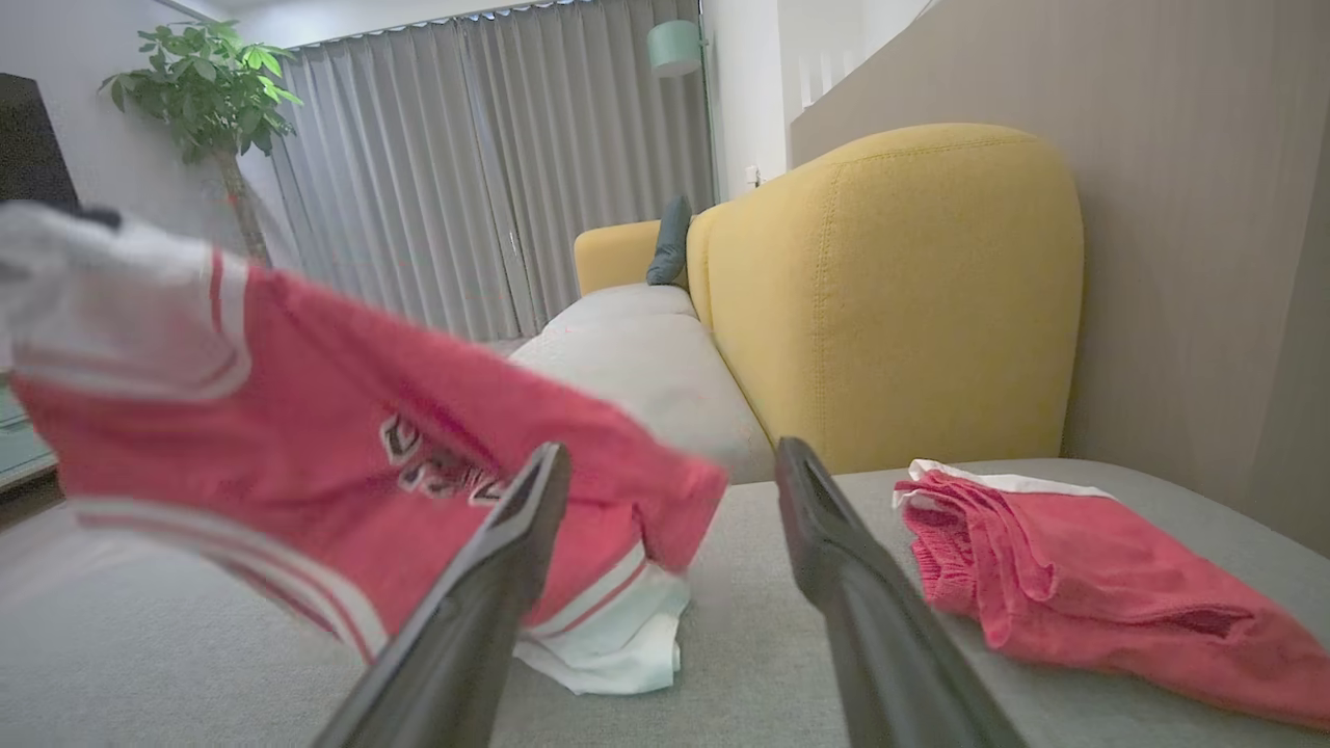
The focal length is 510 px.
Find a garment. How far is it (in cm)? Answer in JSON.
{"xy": [343, 458], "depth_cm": 26.1}
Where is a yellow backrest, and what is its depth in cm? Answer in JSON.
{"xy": [904, 292], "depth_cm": 51.7}
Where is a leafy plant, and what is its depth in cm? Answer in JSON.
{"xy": [207, 83], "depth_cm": 259.6}
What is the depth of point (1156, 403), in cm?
47.9
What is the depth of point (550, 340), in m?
1.44
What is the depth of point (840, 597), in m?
0.08
